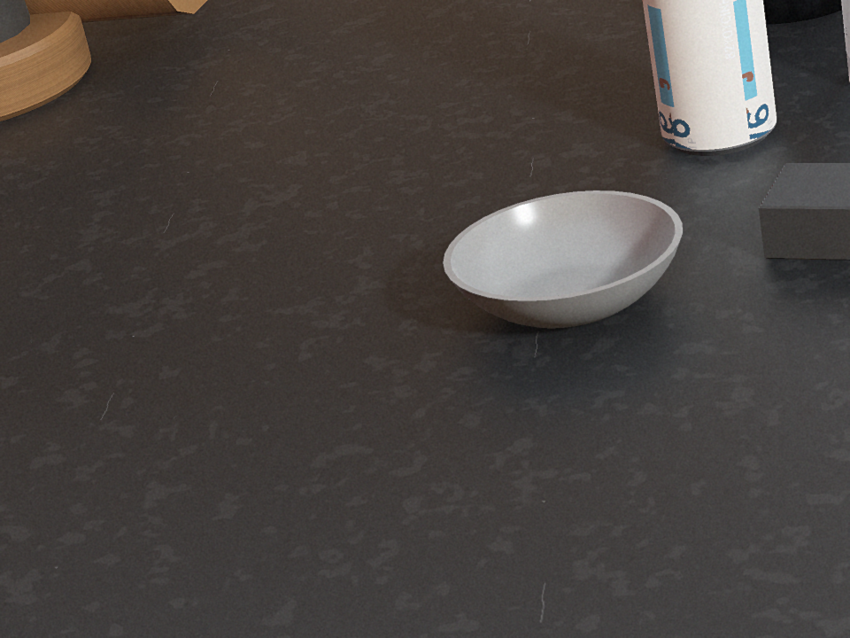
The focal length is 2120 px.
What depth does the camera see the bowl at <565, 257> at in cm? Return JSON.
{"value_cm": 88.8}
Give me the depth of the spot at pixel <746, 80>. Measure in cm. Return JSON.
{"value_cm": 94.8}
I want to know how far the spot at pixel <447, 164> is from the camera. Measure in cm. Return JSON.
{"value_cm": 101.4}
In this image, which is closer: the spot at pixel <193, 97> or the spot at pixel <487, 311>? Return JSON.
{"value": "spot at pixel <487, 311>"}
